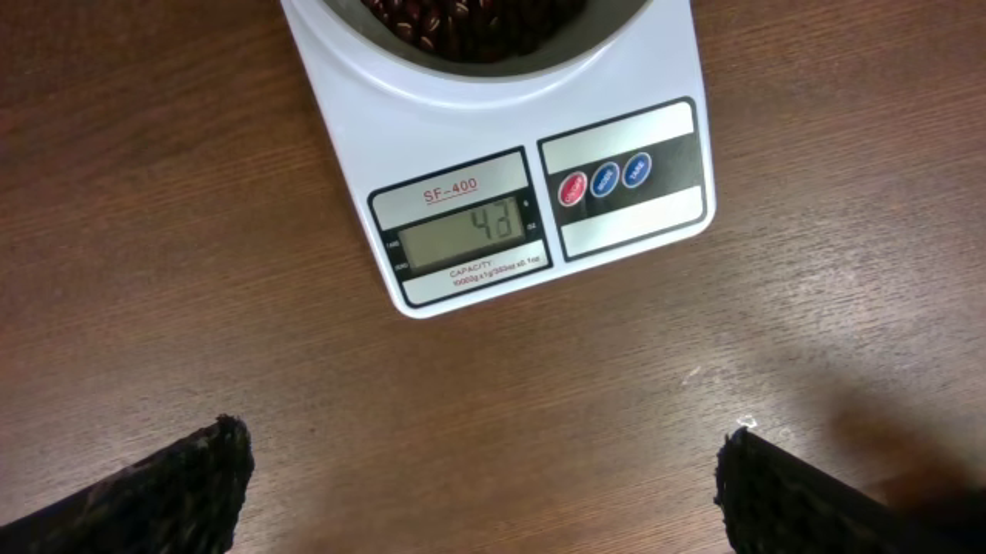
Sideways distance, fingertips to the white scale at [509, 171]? 0.3 inches to the right.
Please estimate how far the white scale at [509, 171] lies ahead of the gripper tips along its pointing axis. ~5.4 inches.
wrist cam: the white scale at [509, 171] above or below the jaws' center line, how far 0.8 inches up.
